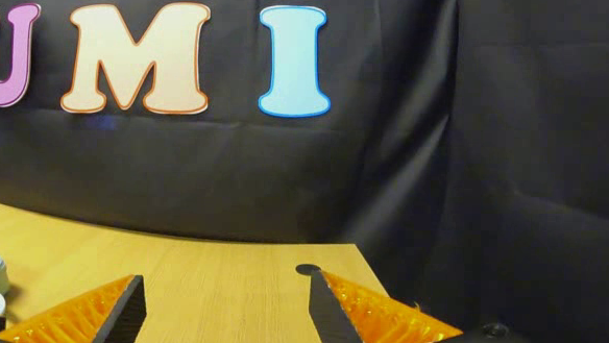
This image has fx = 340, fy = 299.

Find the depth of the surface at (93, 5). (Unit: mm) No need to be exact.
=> About 638 mm.
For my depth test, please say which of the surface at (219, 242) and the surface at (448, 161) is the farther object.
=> The surface at (448, 161).
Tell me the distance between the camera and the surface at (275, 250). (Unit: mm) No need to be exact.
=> About 822 mm.
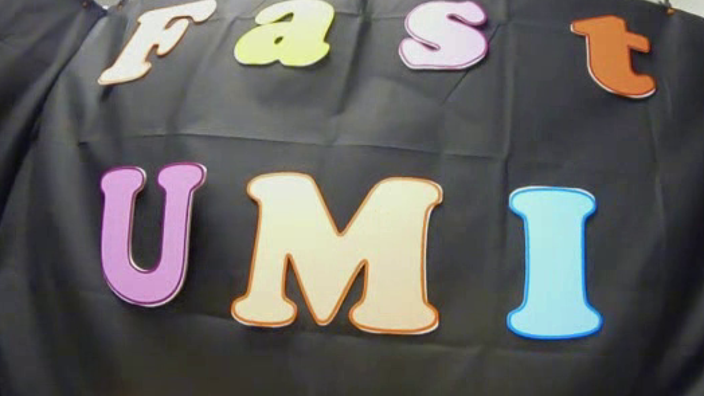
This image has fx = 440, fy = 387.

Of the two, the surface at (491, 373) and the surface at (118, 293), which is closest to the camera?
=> The surface at (491, 373).
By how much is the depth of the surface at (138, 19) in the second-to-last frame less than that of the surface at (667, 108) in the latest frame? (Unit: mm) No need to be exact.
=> 110 mm.
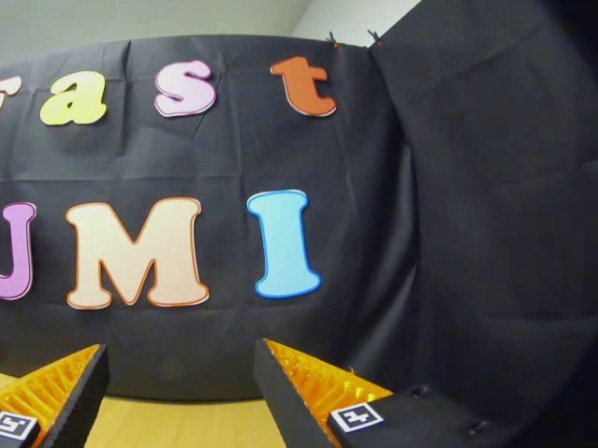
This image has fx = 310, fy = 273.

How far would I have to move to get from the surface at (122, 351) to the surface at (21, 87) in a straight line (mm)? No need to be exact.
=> About 1102 mm.
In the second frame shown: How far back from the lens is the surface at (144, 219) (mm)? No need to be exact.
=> About 855 mm.
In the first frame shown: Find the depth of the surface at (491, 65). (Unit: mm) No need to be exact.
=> About 784 mm.
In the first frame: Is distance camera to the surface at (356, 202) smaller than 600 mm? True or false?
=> False.
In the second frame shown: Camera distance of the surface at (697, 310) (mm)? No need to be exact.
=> About 649 mm.
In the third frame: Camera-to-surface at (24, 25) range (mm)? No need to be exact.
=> About 1194 mm.
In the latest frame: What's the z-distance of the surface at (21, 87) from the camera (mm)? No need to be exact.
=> About 622 mm.
